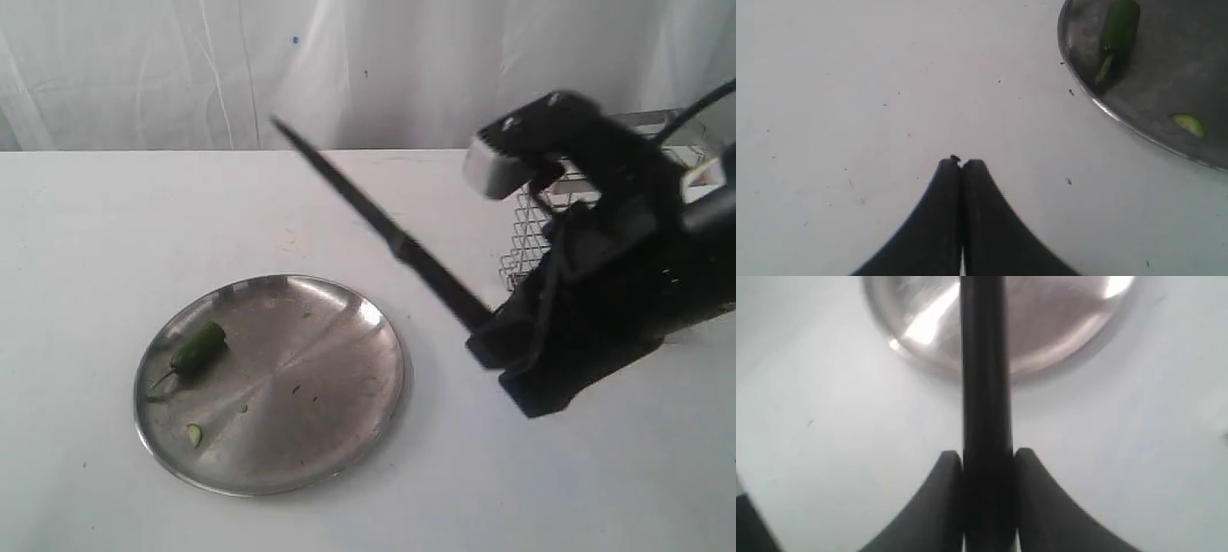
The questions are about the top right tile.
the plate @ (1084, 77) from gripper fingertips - 21.4 centimeters.
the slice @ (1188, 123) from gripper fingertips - 21.1 centimeters.
